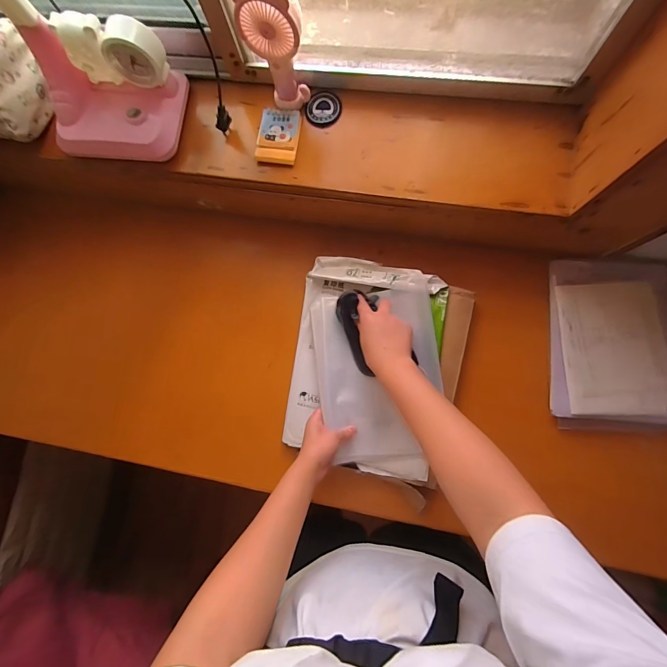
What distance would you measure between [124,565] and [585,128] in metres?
1.70

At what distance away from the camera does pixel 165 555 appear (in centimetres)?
126.5

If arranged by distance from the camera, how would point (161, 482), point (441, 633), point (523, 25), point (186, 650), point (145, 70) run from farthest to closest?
point (161, 482) > point (523, 25) > point (145, 70) > point (441, 633) > point (186, 650)

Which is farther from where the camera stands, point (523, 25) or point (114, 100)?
point (523, 25)

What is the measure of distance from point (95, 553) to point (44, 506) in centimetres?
29.0

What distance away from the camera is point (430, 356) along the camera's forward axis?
566 millimetres

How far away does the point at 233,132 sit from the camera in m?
0.59

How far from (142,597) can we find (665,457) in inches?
59.26

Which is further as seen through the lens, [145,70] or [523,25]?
[523,25]

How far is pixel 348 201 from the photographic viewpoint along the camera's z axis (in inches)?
22.35

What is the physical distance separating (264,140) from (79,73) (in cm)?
29.3

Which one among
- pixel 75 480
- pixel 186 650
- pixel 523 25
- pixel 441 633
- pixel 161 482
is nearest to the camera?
pixel 186 650

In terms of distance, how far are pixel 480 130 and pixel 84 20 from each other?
57.9 centimetres

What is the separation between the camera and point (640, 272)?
24.66 inches

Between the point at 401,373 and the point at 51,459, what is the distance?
3.677 feet

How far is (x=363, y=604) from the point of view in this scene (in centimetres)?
37.9

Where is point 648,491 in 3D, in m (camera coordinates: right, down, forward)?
(0.487, 0.244, 0.549)

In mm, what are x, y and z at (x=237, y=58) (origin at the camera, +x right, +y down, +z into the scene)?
(-147, -420, 541)

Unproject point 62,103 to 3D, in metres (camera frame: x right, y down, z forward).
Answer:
(-0.426, -0.361, 0.551)

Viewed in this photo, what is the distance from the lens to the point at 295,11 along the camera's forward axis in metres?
0.42

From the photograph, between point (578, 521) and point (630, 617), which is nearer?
point (630, 617)

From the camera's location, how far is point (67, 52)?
0.50 metres

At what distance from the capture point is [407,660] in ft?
0.81
